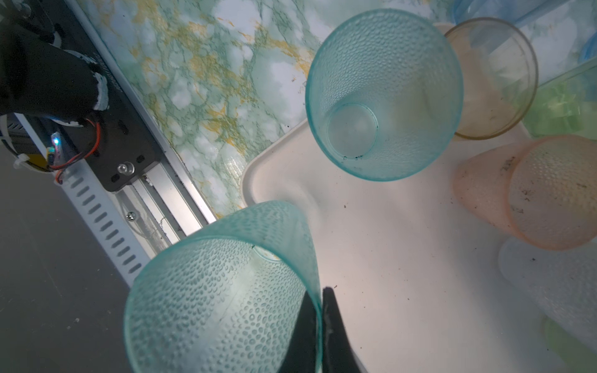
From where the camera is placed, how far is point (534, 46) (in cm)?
21.0

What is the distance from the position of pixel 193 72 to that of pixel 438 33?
23.0 centimetres

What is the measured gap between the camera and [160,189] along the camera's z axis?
0.232 meters

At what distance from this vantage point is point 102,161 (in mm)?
221

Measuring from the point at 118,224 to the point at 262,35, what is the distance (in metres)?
0.252

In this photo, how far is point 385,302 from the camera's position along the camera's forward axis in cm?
23.1

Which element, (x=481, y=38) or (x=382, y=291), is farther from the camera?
(x=382, y=291)

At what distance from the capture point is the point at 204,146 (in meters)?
0.229

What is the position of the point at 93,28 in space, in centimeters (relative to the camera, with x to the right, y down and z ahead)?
(-23.7, -15.2, 22.3)

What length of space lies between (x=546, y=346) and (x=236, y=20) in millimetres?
469

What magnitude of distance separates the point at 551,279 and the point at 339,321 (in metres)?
0.197

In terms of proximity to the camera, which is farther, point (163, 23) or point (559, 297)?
point (163, 23)

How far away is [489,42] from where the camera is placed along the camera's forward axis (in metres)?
0.145

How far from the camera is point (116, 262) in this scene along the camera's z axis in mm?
236

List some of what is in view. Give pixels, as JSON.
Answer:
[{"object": "held teal tumbler", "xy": [226, 291]}]

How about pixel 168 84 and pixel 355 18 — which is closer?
pixel 355 18

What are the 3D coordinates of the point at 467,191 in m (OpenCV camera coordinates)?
(0.135, 0.009, 0.186)

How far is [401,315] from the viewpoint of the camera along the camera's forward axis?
9.09 inches
